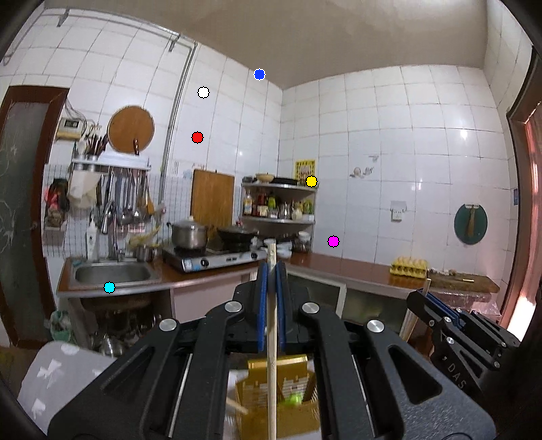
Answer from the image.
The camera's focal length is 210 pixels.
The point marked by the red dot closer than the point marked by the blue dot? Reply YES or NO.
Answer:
YES
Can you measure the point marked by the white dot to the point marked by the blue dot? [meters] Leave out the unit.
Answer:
0.87
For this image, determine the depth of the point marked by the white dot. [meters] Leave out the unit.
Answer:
1.57
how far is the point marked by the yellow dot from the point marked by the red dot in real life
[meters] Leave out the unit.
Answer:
1.20
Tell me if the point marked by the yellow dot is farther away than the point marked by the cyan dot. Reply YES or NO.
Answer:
YES
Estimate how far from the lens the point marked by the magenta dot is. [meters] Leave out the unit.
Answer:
1.94
